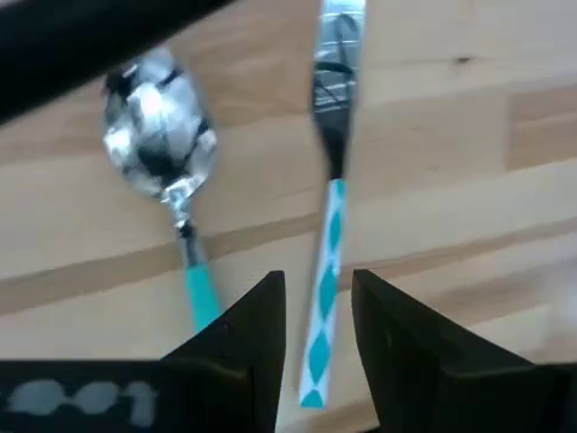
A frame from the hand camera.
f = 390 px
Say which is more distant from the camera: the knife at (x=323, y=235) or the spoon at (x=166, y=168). knife
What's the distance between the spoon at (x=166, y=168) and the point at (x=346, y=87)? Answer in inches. 3.2
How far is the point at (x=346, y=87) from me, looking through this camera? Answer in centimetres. 16.5
